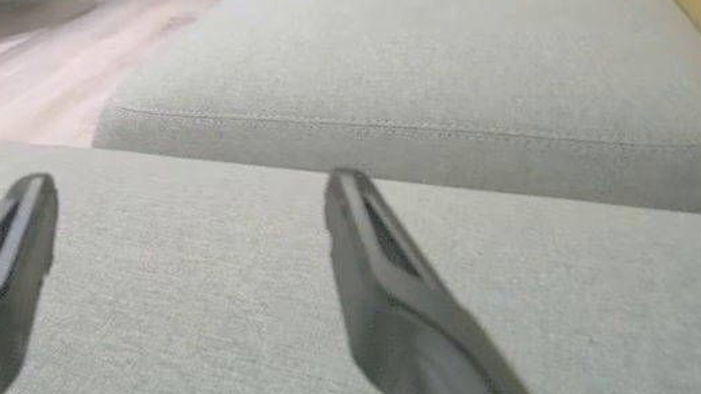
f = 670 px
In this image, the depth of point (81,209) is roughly 13.4in.
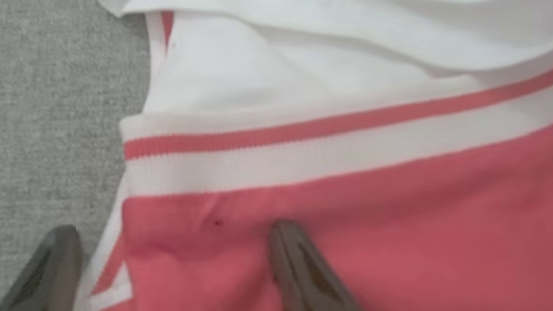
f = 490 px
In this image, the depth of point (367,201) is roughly 4.1in.
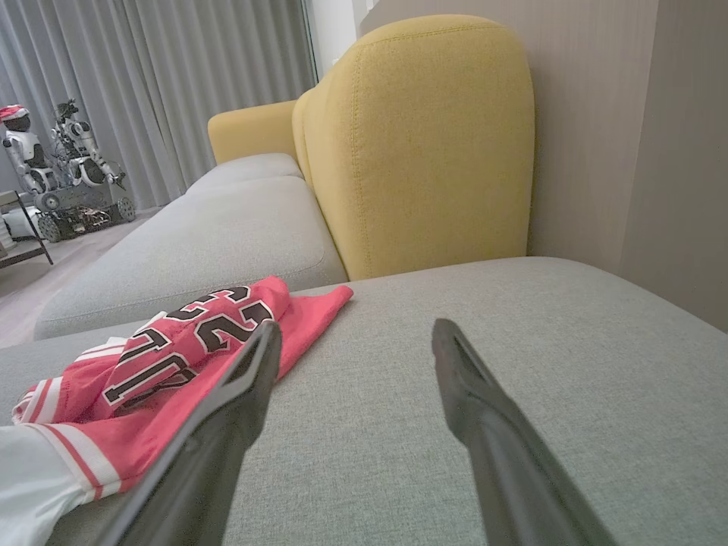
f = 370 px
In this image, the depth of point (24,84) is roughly 118.6in.
